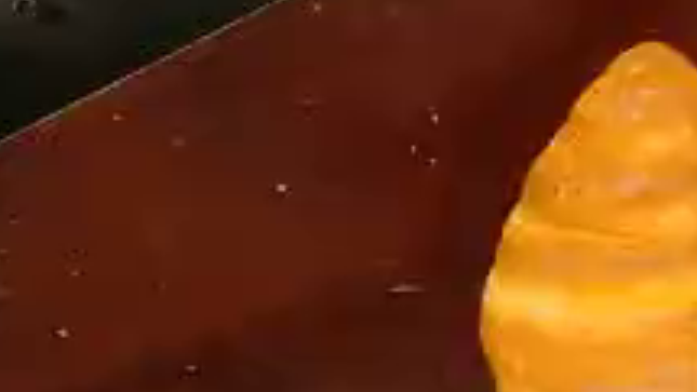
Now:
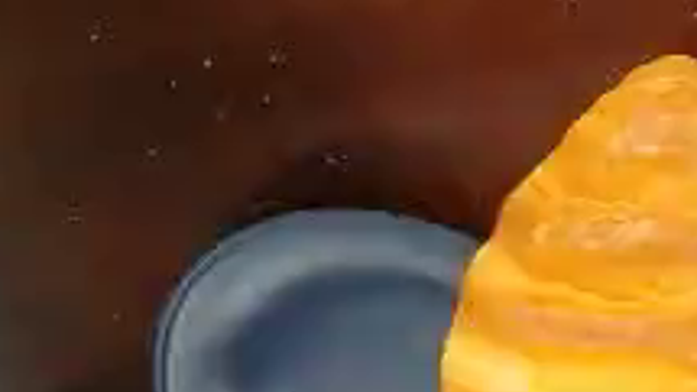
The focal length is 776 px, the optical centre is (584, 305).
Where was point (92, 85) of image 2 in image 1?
out of view
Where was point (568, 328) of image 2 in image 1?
moved
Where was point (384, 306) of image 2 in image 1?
out of view
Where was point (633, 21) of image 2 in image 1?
out of view
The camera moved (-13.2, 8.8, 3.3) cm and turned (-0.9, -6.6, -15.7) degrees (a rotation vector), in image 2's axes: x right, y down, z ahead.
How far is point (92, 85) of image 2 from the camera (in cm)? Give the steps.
Same point in image 1: out of view, so can't triangulate
Depth ≈ 30.7 cm
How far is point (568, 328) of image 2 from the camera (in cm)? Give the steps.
Same point in image 1: it moved, so can't triangulate
Depth ≈ 14.0 cm
